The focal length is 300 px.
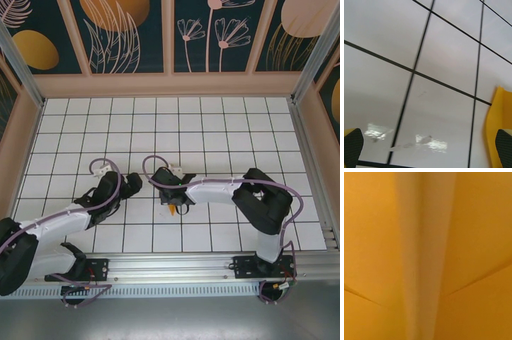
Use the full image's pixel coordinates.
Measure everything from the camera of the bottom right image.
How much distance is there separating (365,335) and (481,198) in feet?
0.18

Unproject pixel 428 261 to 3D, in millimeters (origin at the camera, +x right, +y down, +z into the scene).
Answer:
(0, 2, 92)

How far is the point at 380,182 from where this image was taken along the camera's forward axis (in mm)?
93

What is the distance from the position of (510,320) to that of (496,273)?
1.5cm

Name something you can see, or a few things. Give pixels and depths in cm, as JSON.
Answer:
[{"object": "orange-yellow paper plane", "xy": [416, 235], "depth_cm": 9.3}]

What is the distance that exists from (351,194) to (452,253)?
0.122ft

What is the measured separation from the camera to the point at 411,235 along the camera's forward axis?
93mm

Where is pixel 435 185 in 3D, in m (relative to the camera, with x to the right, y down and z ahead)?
(0.002, -0.022, 0.092)

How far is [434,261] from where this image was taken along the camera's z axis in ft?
0.30

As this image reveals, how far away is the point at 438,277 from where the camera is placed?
9.2 centimetres

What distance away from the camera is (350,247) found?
9.3 cm

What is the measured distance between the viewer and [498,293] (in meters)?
0.09

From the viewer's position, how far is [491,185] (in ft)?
0.29

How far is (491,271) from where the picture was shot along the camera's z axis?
9.0 cm
